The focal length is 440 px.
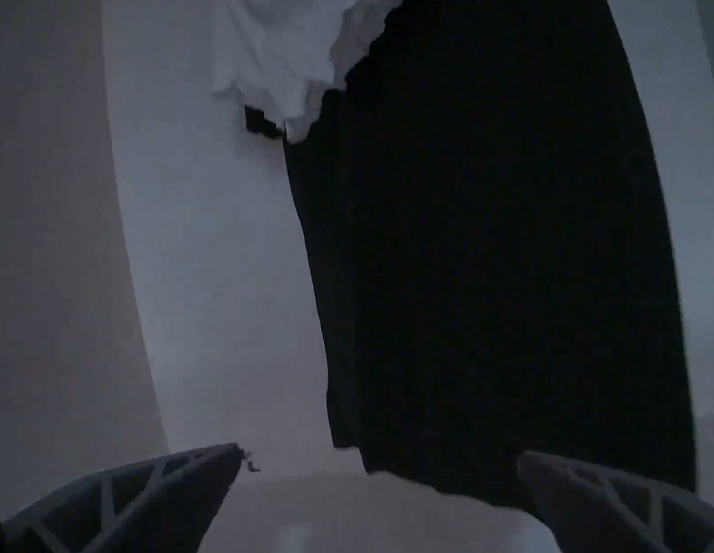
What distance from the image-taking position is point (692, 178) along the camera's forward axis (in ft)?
2.039

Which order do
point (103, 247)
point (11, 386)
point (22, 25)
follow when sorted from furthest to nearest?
point (103, 247)
point (22, 25)
point (11, 386)

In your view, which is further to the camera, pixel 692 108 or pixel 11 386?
pixel 692 108

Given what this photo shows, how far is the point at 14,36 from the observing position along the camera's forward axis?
438 millimetres

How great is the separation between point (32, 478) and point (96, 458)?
11.2 centimetres

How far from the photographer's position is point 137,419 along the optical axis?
599 mm

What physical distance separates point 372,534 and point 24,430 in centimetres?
39.5

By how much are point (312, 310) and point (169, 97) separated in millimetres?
383

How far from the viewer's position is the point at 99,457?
1.624 feet

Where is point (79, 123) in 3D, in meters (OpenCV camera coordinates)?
(-0.378, -0.214, 0.576)

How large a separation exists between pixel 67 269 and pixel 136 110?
0.283 metres

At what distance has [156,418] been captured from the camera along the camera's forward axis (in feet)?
2.138

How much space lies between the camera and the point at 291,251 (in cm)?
64.9

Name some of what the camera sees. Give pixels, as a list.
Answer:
- shirt [480, 230]

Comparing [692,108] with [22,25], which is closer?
[22,25]

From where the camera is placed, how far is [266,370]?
65.6cm

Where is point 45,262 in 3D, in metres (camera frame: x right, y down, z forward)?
(-0.355, -0.021, 0.474)

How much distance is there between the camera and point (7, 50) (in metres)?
0.427
